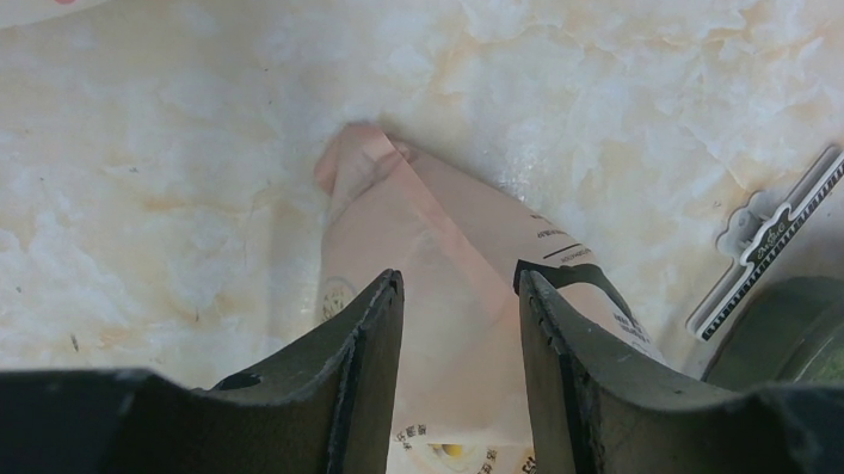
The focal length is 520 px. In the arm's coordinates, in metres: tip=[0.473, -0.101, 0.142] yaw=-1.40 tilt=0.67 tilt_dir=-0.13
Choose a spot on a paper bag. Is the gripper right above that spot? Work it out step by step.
Paper bag: at (422, 221)
Going straight down, the gripper lands at: (430, 239)
Error right in the image ≈ -0.002 m
Error up in the image ≈ 0.004 m
Image right, in the arm's axes = (cos(yaw), sin(yaw)) = (cos(-1.40), sin(-1.40)) = (0.170, -0.985)
Image up, in the arm's axes = (-sin(yaw), cos(yaw)) = (0.985, 0.170)
Move = error right * image right + error up * image up = -0.002 * (0.170, -0.985) + 0.004 * (0.985, 0.170) = (0.004, 0.003) m
New position = tip + move = (0.473, -0.101) + (0.004, 0.003) = (0.477, -0.098) m
Length of the move = sqrt(0.004^2 + 0.003^2) = 0.005 m
Lined up (within 0.02 m)? 0.005 < 0.02, so yes
